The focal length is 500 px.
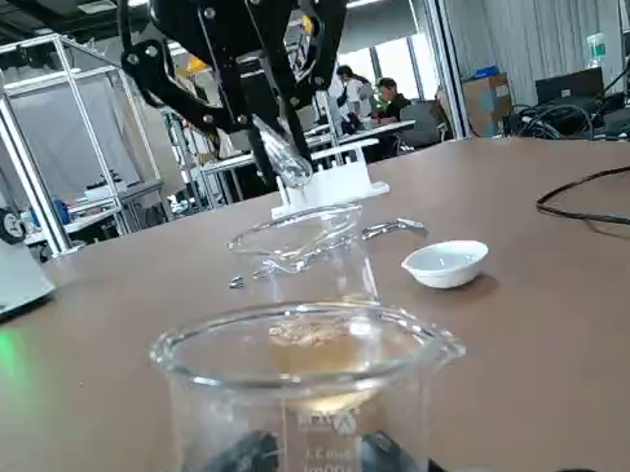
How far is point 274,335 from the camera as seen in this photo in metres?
0.135

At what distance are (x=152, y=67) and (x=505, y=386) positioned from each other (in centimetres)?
25.9

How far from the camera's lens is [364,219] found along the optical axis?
0.741 m

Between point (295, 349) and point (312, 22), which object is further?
point (312, 22)

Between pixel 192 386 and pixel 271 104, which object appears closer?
pixel 192 386

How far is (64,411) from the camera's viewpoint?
0.376 metres

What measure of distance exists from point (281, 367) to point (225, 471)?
3.4 centimetres

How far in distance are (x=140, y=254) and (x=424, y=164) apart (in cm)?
63.4

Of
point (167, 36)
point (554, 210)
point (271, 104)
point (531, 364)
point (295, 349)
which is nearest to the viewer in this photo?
point (295, 349)

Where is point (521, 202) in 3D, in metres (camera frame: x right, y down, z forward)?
(0.249, -0.040, 0.586)

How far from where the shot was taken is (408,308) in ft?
1.239

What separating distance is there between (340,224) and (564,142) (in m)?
0.762

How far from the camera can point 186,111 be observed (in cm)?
31.3

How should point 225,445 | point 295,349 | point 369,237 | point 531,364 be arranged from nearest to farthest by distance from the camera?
1. point 225,445
2. point 295,349
3. point 531,364
4. point 369,237

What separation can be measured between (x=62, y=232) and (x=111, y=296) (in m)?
0.819

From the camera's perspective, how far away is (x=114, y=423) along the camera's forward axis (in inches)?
13.16

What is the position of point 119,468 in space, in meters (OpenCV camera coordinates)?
(-0.108, 0.129, 0.280)

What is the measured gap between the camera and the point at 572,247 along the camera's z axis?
15.93 inches

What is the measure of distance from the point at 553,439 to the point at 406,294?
8.34 inches

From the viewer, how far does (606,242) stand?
0.393m

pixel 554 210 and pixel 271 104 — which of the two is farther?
pixel 554 210

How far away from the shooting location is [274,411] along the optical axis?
9.5cm

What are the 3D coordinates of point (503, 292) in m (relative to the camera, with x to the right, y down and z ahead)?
(0.139, 0.042, 0.358)
